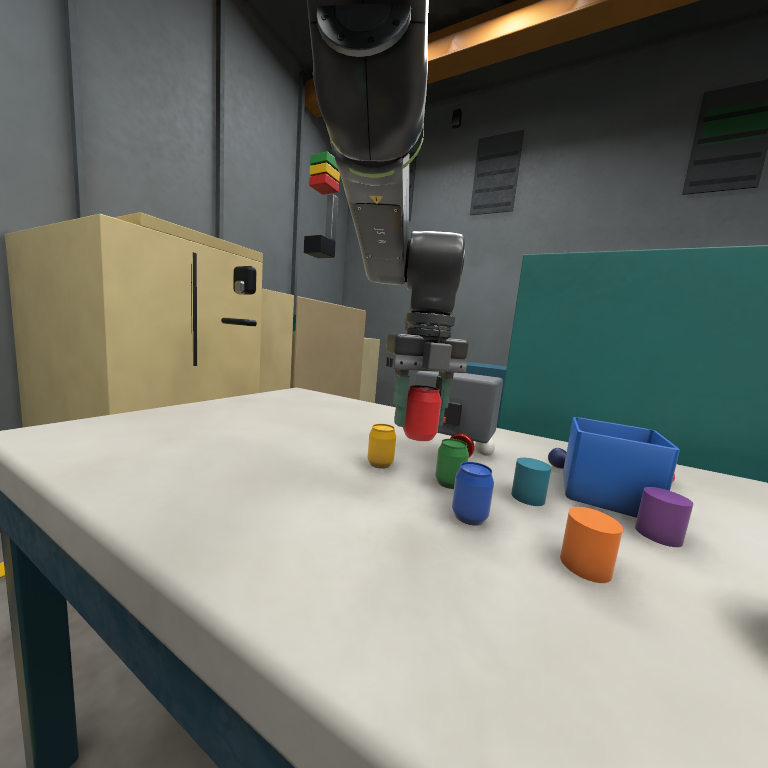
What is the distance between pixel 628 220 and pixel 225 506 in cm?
424.6

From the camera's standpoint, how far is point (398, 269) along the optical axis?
1.318ft

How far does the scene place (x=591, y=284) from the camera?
95.3cm

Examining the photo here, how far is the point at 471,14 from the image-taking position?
285.3cm

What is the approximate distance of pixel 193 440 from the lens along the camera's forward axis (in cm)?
64.1

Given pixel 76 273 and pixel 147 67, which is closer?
pixel 76 273

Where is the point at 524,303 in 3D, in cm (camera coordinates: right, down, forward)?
(46.9, -26.9, 104.4)

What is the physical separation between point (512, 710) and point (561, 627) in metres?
0.10

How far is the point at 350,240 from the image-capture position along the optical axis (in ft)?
15.41

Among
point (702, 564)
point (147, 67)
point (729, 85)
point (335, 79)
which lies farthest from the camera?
point (729, 85)

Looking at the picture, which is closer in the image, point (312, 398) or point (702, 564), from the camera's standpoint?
point (702, 564)

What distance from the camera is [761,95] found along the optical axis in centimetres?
265.7

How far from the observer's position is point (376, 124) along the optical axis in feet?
0.70

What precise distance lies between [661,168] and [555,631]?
14.328 ft

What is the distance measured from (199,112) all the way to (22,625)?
3625 millimetres

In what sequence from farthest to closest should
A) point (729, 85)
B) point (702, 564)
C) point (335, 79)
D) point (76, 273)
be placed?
point (729, 85) → point (76, 273) → point (702, 564) → point (335, 79)

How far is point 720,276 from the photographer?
821 mm

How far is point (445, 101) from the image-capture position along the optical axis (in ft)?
12.71

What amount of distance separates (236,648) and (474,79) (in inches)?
199.60

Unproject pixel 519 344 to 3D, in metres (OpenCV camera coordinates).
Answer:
(0.461, -0.134, 1.063)

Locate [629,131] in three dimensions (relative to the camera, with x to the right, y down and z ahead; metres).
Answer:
(2.429, -2.498, 3.093)

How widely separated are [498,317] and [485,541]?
379.5 cm

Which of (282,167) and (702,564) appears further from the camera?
(282,167)
